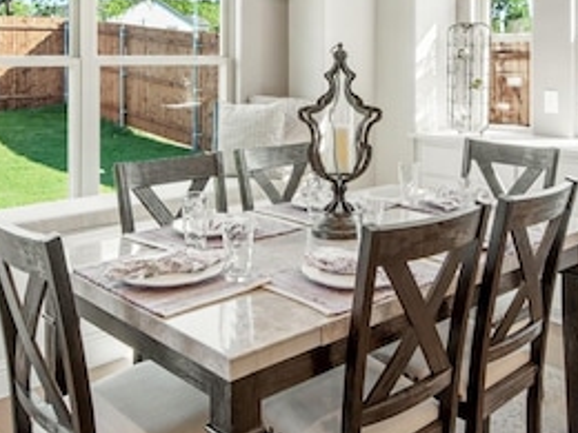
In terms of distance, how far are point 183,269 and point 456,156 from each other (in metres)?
2.45

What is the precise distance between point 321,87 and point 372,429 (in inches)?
110

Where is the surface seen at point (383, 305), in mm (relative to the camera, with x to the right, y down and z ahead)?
(231, 210, 1845)

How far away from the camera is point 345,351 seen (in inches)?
70.7

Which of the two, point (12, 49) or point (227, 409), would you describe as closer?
point (227, 409)

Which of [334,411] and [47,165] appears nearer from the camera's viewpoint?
[334,411]

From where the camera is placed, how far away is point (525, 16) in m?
4.22

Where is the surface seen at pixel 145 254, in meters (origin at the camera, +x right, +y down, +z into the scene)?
(-0.41, 0.10, 2.21)

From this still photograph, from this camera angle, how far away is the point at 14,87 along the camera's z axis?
3445 mm

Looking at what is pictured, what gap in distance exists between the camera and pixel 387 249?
165 cm

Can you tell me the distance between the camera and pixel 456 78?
14.3 feet

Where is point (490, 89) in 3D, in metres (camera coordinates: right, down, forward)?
(1.23, -0.78, 4.47)

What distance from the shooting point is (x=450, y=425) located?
6.59 ft

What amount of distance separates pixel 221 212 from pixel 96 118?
1.24 meters

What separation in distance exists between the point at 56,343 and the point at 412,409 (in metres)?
0.88

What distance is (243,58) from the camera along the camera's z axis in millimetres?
4297

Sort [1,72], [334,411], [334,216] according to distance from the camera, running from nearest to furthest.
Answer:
[334,411] < [334,216] < [1,72]

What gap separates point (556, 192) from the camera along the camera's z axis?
6.83 feet

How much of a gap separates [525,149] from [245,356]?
1.83m

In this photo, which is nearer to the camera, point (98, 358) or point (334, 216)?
point (334, 216)

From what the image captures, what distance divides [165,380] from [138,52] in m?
2.23

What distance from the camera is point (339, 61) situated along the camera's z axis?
2.35 metres

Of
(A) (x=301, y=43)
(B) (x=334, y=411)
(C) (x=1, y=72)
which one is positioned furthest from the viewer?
(A) (x=301, y=43)
